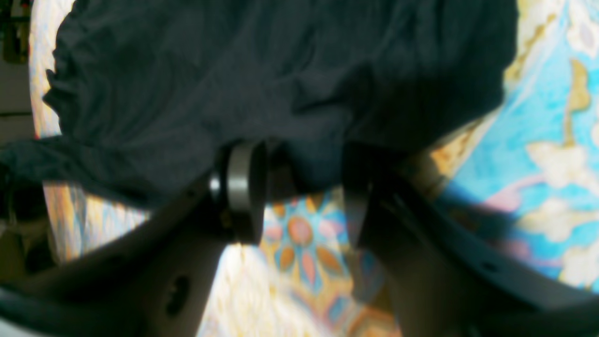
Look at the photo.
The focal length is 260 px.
What distance separates the surface at (534, 113) from the camera? A rough figure will do.
7cm
Looking at this photo, what's the depth of the surface at (366, 21)? A rough figure will do.
9cm
The surface at (438, 91) is how far from the camera? A rough figure will do.
8cm
Quick one: depth of the surface at (369, 45)? A rough figure will do.
9cm
